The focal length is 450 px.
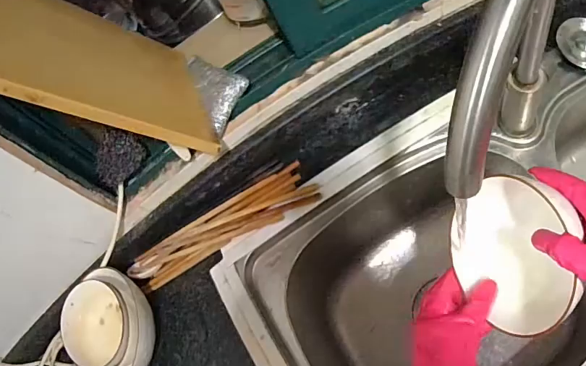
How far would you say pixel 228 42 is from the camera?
0.59 metres

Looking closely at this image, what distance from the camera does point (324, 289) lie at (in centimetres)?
65.8

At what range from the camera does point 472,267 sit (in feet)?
1.37

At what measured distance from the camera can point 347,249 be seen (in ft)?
2.22

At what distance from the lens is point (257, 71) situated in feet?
1.79

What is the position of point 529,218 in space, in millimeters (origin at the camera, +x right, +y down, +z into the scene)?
(245, 36, 415)

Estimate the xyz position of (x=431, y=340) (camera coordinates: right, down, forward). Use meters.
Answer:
(0.118, 0.142, 0.367)

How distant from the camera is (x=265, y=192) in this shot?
1.865 ft

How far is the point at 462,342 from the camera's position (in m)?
0.36

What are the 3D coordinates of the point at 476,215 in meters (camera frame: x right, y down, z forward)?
(0.184, 0.032, 0.418)

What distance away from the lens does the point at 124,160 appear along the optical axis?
0.54 metres

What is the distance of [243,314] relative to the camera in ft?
1.74
